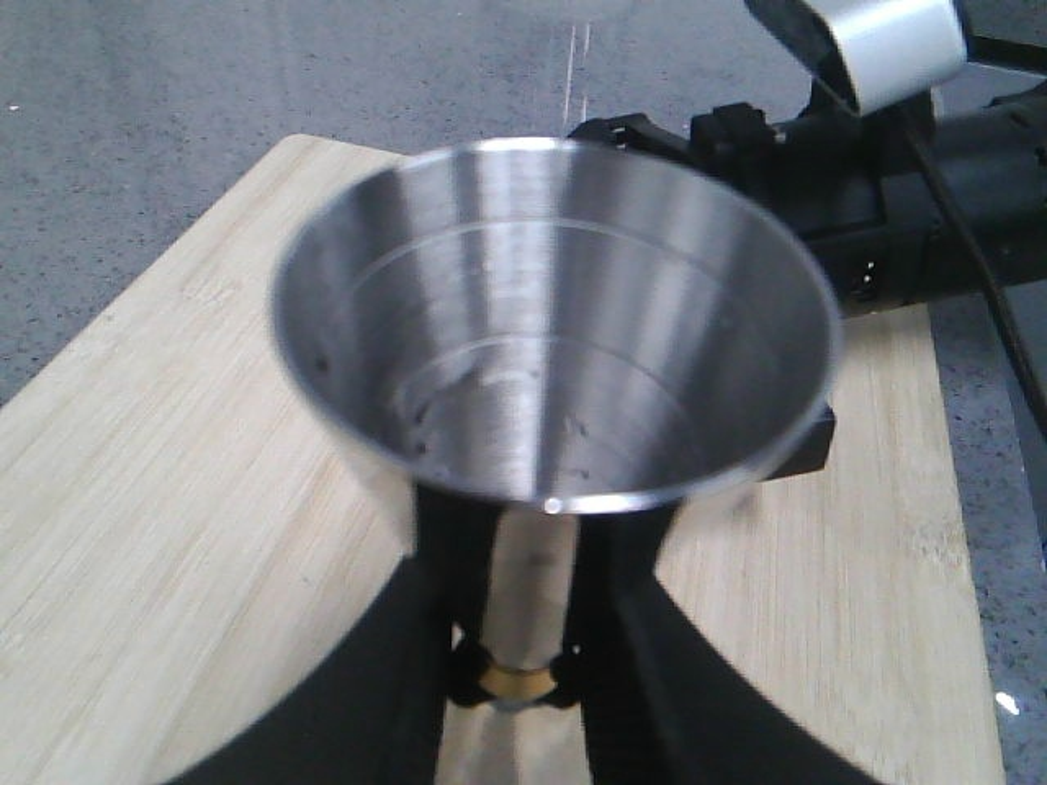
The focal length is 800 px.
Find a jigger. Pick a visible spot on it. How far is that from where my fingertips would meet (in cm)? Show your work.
Where the fingertips would meet: pixel (521, 589), depth ≈ 11.6 cm
Jigger: pixel (565, 339), depth ≈ 11.9 cm
Forward = object depth - fingertip depth = 11.9 - 11.6 = 0.3 cm
Right of the fingertips ≈ 0.6 cm
Down from the fingertips ≈ -3.6 cm
Total distance = √(forward² + right² + down²) = √(0.3² + 0.6² + (-3.6)²) = 3.7 cm
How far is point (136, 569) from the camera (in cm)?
20.3
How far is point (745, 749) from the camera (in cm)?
6.6
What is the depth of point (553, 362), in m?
0.12
